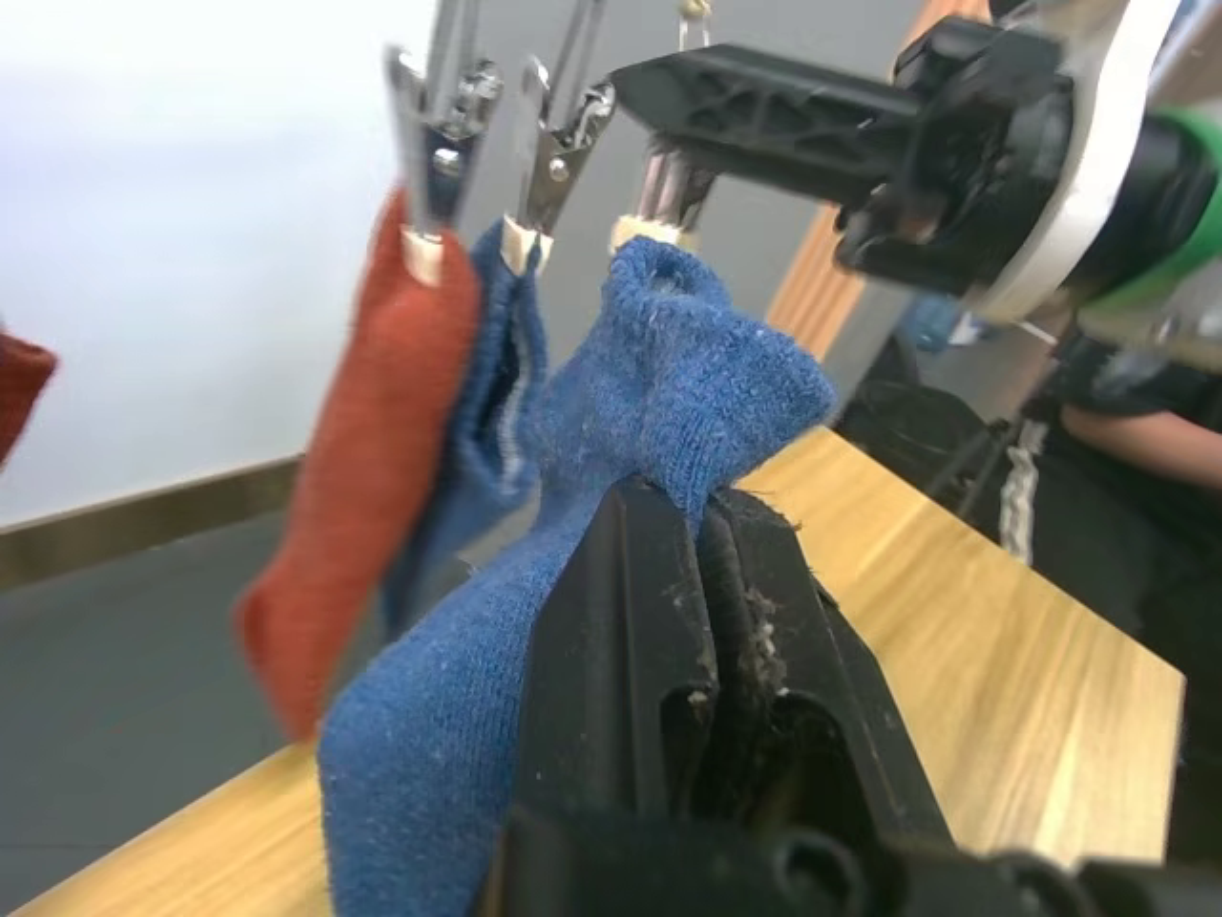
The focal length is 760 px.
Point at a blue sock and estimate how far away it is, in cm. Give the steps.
Location: (680, 392)
Opposite edges: (331, 873), (736, 313)
Apparent size = sqrt((736 - 331)^2 + (873 - 313)^2) = 691 px
Real size: about 8.9 cm
Distance from the camera = focal length * real size / apparent size = 760 * 8.9 / 691 = 9.8 cm
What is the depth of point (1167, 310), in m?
0.162
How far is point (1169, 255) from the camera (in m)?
0.153
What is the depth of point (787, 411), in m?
0.097
